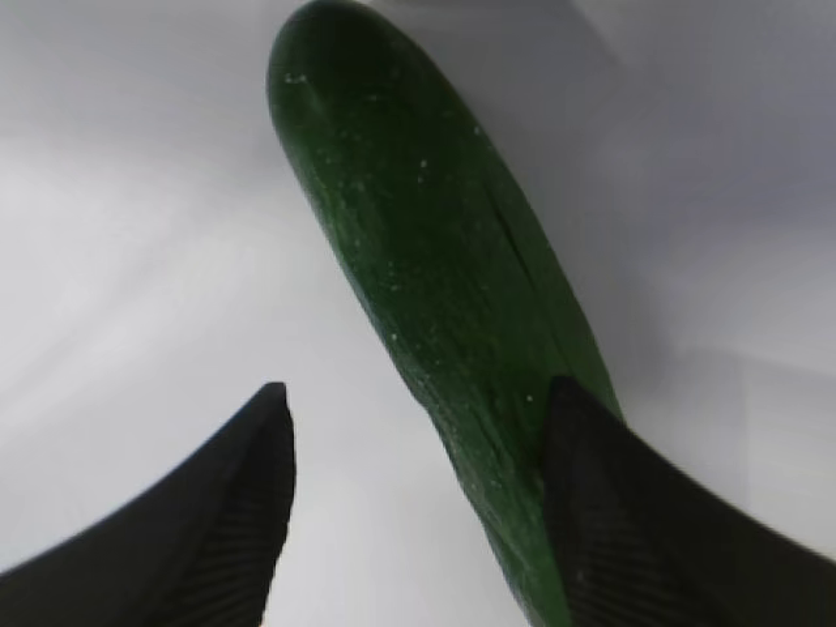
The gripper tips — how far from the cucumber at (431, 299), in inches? 1.0 in
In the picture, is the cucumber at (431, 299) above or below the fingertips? above
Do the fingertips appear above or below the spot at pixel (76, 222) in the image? below
